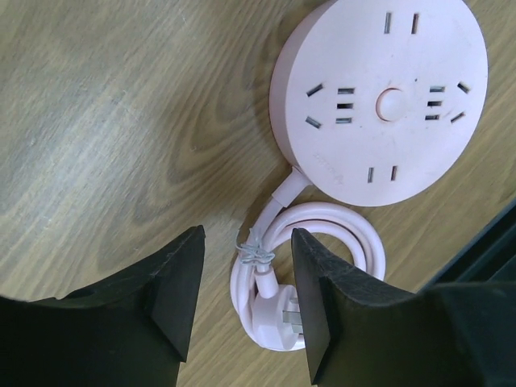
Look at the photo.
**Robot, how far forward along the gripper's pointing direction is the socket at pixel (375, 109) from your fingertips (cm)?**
roughly 3.8 centimeters

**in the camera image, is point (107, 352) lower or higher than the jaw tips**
lower

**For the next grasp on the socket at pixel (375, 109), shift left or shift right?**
right

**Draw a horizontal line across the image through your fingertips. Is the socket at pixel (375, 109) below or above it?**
above

